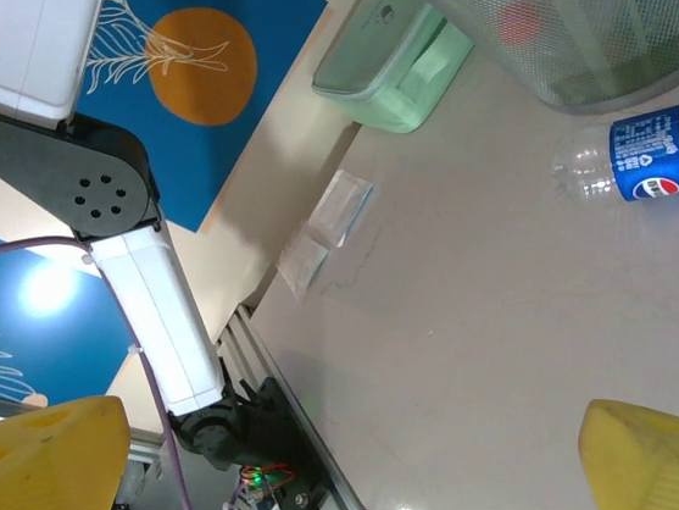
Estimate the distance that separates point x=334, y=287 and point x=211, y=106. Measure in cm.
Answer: Approximately 33.0 cm
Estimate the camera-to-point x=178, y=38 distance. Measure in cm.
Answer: Approximately 66.1 cm
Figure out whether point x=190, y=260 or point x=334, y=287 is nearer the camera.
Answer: Point x=334, y=287
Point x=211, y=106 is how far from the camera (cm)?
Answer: Approximately 70.8 cm
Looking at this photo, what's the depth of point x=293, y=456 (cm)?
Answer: Approximately 52.6 cm
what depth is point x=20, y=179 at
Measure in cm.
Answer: Approximately 31.4 cm
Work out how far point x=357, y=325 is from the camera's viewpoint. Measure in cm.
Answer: Approximately 54.9 cm
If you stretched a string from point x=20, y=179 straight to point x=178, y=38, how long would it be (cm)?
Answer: Approximately 42.8 cm
